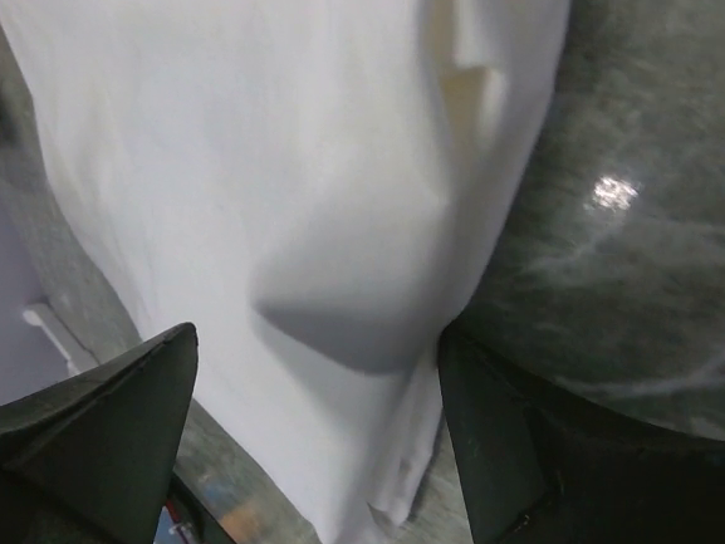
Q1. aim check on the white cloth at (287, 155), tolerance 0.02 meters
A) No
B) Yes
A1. A) No

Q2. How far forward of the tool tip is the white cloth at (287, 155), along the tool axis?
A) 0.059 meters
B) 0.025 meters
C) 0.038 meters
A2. B) 0.025 meters

